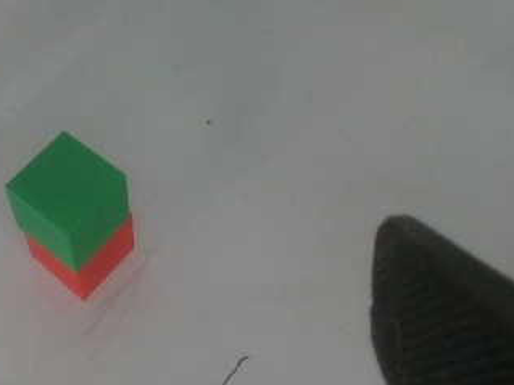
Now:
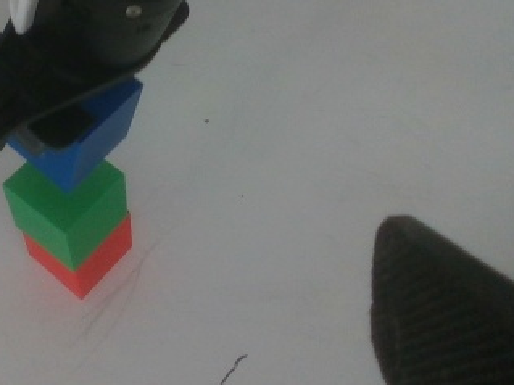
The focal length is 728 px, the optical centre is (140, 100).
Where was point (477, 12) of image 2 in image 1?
[479, 12]
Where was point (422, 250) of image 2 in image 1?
on the gripper
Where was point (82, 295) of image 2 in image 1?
[85, 296]
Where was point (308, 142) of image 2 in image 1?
[310, 143]
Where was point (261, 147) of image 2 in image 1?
[263, 148]
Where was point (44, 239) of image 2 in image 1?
[46, 240]
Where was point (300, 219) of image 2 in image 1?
[302, 220]
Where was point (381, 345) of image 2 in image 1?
on the gripper
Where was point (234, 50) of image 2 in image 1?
[236, 52]
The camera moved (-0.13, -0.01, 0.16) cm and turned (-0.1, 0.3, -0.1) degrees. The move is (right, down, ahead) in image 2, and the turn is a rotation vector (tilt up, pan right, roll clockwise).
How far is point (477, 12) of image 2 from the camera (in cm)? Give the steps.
Same point in image 1: (479, 12)
Lens distortion: small
Without the rotation = (479, 12) rotated by (0.1, -0.3, 0.1) degrees = (475, 12)
Parallax in x = 475 - 477 = -2 px, too small to triangulate
Depth: about 61.7 cm
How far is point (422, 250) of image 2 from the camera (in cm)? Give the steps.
Same point in image 1: it moves with the camera, so can't triangulate
Depth: about 10.3 cm
